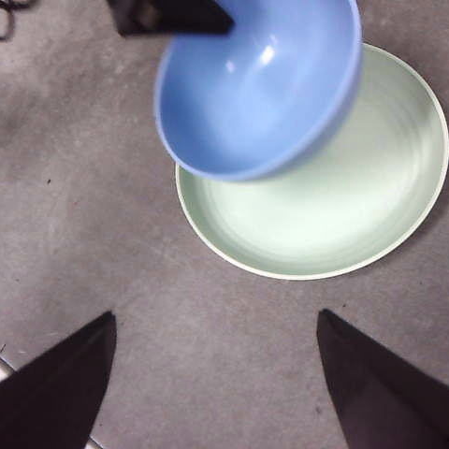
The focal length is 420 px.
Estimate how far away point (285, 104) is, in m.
0.272
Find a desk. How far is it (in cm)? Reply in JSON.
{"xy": [29, 188], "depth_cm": 41.8}
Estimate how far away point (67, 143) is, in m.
0.423
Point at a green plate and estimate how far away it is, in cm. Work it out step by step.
Location: (329, 205)
Endpoints: (214, 252), (440, 107)
Apparent size = √((440 − 214)² + (252 − 107)²) = 269 px
Physical size ≈ 19.0 cm
Depth = focal length × physical size ÷ apparent size = 420 × 19.0 ÷ 269 = 29.7 cm
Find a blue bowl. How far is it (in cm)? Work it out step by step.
Location: (259, 84)
Endpoints: (154, 90), (356, 90)
Apparent size = 356 − 154 = 202 px
Physical size ≈ 12.6 cm
Depth = focal length × physical size ÷ apparent size = 420 × 12.6 ÷ 202 = 26.2 cm
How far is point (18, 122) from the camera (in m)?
0.455
